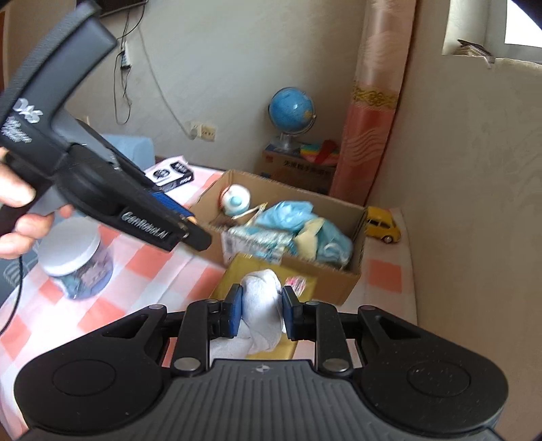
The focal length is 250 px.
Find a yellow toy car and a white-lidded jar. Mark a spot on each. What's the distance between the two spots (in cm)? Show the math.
Yellow toy car: pixel (381, 227), depth ≈ 39.9 cm
White-lidded jar: pixel (72, 254), depth ≈ 23.7 cm
Offset across the image ≈ 43.1 cm
Depth offset = 39.9 - 23.7 = 16.2 cm
Distance = sqrt(offset across the image^2 + depth offset^2) = sqrt(43.1^2 + 16.2^2) = 46.0 cm
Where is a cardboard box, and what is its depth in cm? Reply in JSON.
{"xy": [334, 284], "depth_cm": 27.7}
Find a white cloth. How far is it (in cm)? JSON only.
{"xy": [260, 328], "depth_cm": 12.8}
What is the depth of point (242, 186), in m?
0.41
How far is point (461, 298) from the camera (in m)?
0.21
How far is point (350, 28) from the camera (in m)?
0.79
